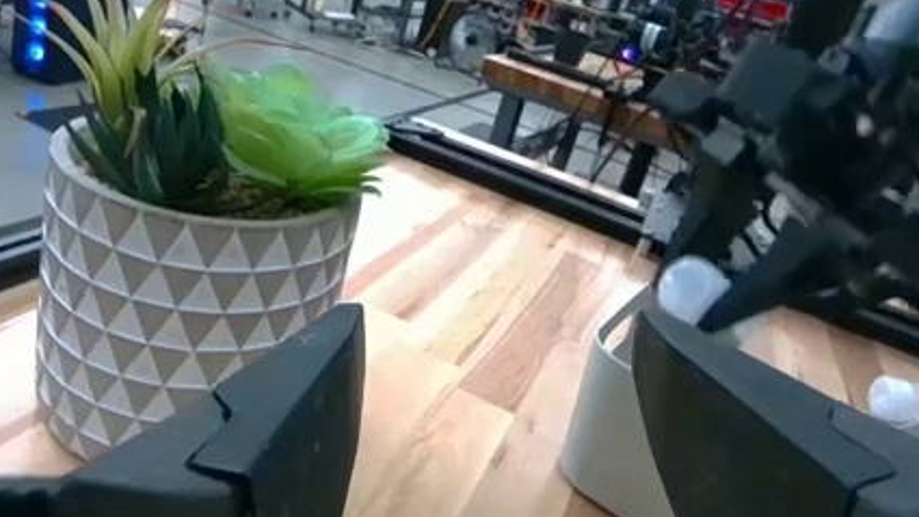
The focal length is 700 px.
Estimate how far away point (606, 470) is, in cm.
35.1
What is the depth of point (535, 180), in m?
0.817
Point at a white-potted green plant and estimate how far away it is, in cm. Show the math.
Pixel: (208, 167)
Edges: (45, 203), (358, 215)
Apparent size = √((358 - 45)² + (215 - 203)²) = 313 px
Actual size ≈ 12.0 cm
Distance = focal length · actual size / apparent size = 700 · 12.0 / 313 = 26.8 cm
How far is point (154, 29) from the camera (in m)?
0.272
